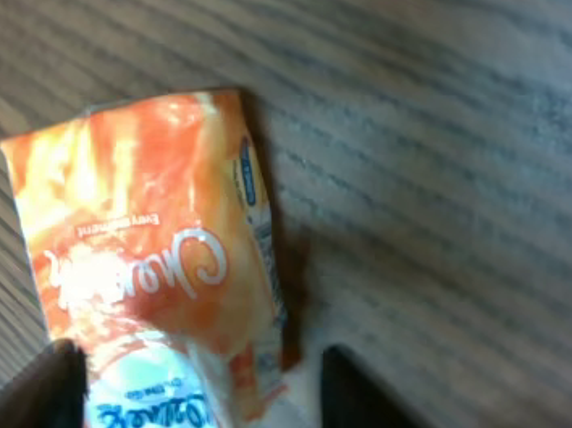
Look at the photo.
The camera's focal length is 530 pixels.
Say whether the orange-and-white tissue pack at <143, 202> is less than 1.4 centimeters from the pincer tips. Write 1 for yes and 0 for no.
0
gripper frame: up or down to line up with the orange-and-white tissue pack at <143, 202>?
up
